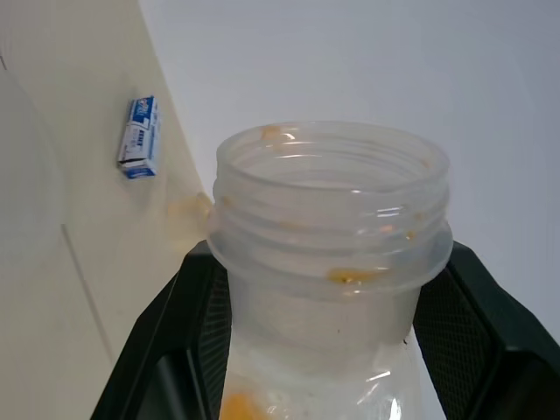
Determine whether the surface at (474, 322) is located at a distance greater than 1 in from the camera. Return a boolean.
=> true
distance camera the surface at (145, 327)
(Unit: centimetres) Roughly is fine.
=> 6 cm
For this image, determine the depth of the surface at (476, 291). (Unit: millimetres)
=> 65 mm
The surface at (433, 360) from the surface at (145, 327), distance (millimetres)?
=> 60 mm
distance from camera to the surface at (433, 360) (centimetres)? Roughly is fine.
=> 7 cm
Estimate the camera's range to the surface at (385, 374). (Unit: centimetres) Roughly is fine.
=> 9 cm
